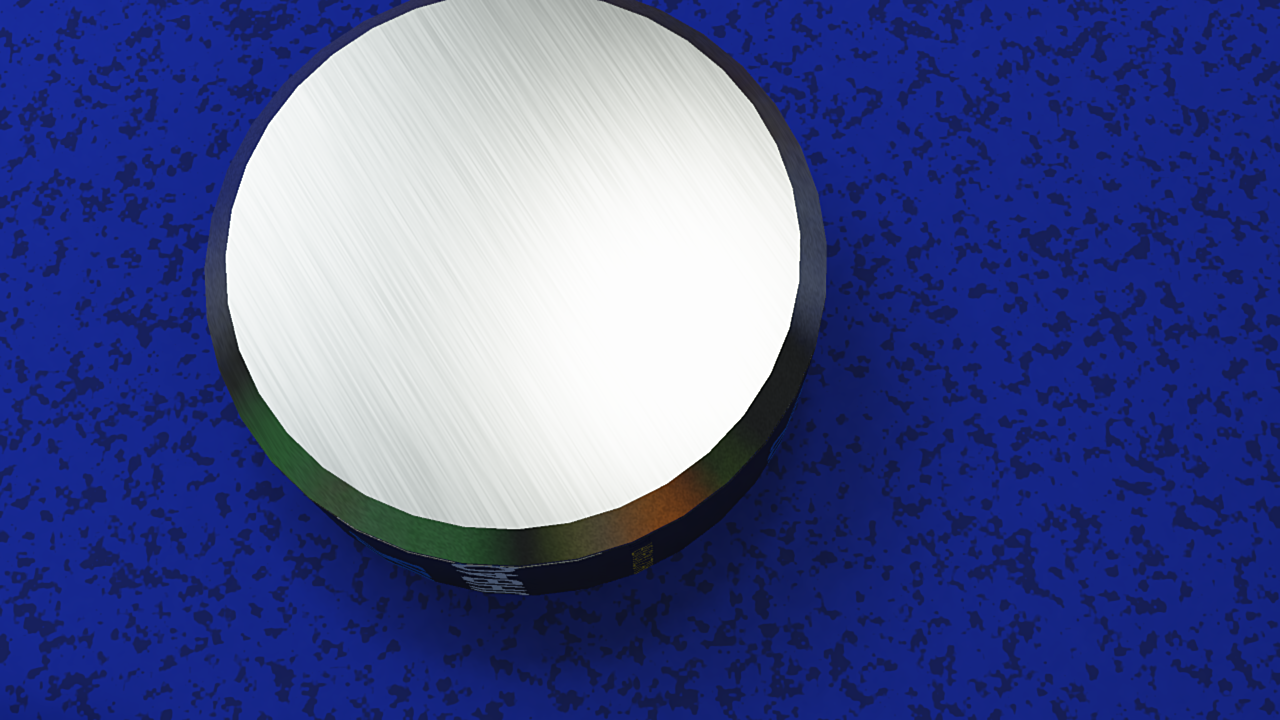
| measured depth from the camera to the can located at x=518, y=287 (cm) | 21 |
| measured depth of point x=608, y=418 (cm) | 20 |
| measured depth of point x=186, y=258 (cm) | 24 |
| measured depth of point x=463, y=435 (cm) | 20 |
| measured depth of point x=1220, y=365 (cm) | 24 |
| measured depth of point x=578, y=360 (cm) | 20 |
